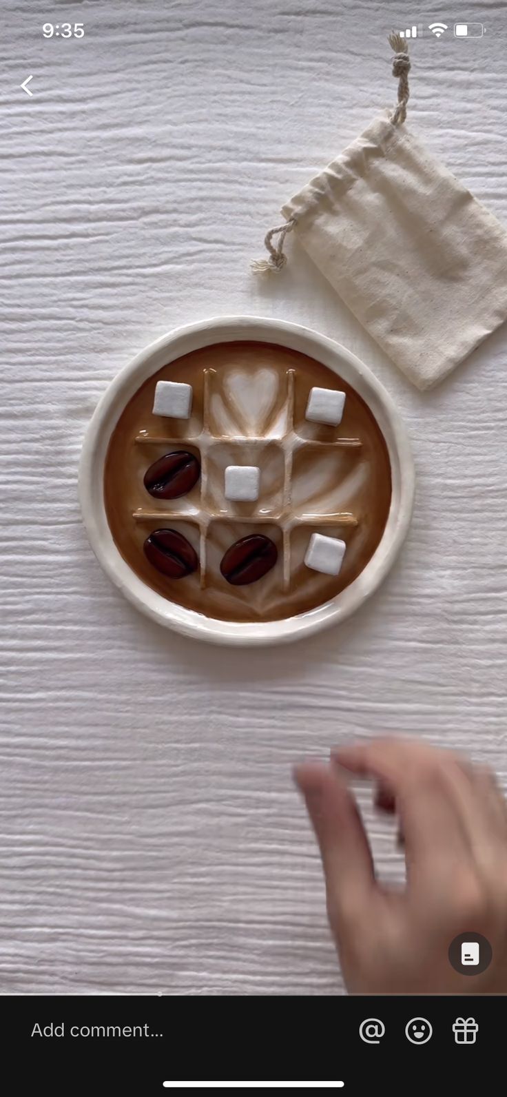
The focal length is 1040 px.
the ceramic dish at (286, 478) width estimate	0.140m
